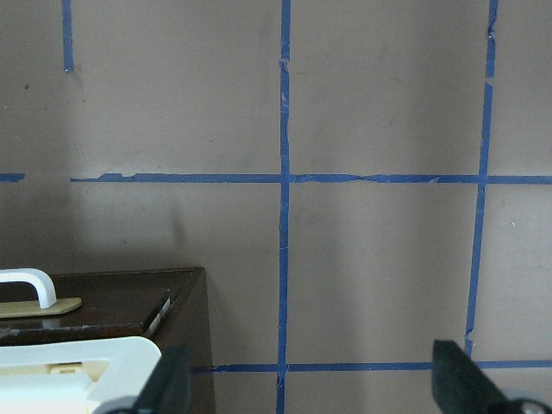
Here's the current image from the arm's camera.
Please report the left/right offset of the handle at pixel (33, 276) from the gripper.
9.1 inches to the left
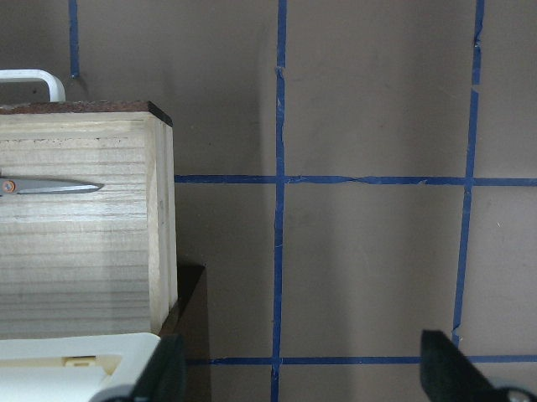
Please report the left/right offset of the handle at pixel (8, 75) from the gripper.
9.3 inches to the left
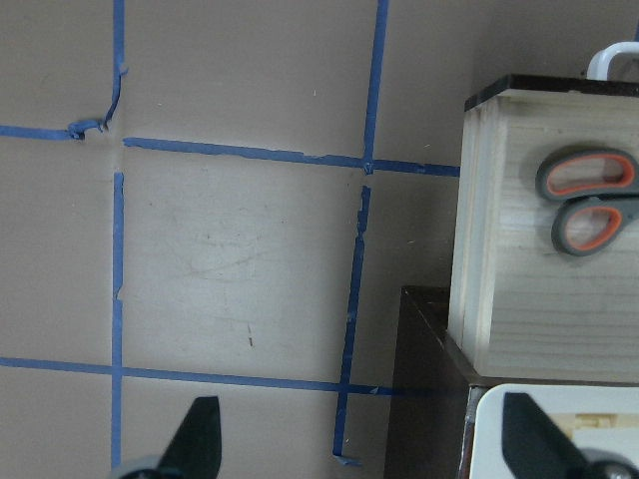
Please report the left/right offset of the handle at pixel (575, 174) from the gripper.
6.9 inches to the right
